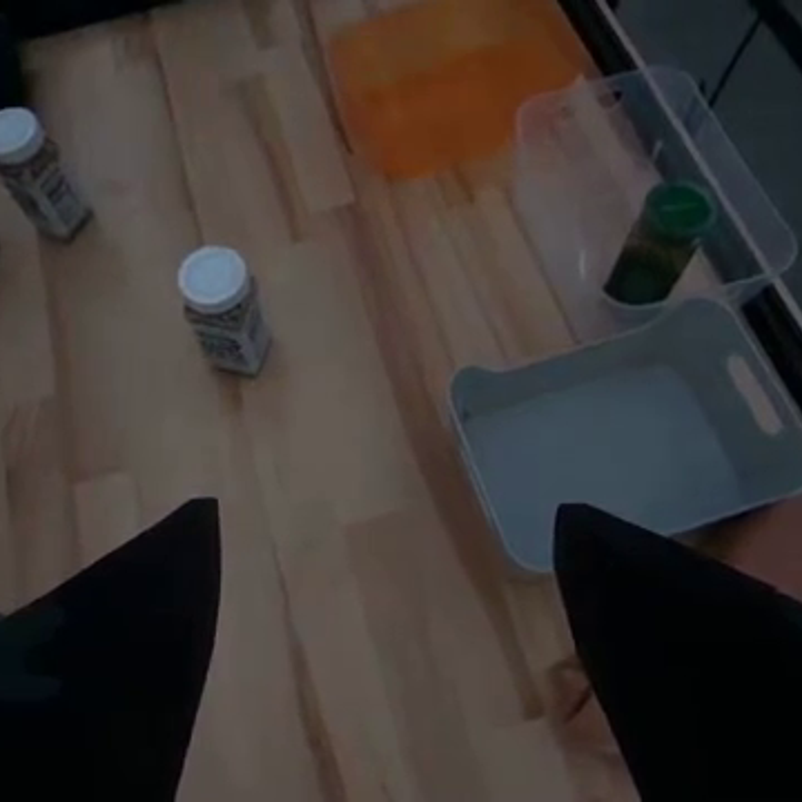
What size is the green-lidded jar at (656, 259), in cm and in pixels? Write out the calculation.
Actual size: about 9.4 cm
Edges: (634, 304), (694, 183)
Size in the image = sqrt((694 - 634)^2 + (304 - 183)^2) = 135 px
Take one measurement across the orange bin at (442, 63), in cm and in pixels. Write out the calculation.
Actual size: about 22.1 cm
Edges: (342, 112), (570, 43)
Size in the image = sqrt((570 - 342)^2 + (112 - 43)^2) = 238 px
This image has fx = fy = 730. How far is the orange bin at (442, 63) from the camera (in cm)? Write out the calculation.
Distance from the camera = focal length * actual size / size in the image = 730 * 22.1 / 238 = 67.8 cm
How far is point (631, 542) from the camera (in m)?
0.089
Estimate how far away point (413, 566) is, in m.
0.495
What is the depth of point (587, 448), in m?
0.514
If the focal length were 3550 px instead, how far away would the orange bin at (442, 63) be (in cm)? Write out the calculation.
Distance from the camera = focal length * actual size / size in the image = 3550 * 22.1 / 238 = 329.6 cm
